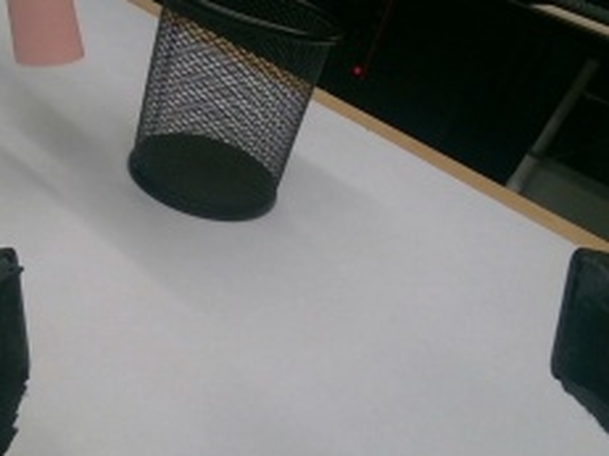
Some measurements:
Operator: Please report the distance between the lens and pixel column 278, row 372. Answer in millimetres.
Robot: about 211 mm
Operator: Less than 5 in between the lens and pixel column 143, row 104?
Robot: no
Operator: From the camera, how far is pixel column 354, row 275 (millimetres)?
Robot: about 287 mm
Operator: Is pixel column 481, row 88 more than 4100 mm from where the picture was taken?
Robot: no
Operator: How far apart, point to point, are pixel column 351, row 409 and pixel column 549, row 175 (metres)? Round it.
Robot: about 1.61 m
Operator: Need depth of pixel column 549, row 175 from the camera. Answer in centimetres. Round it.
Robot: about 166 cm
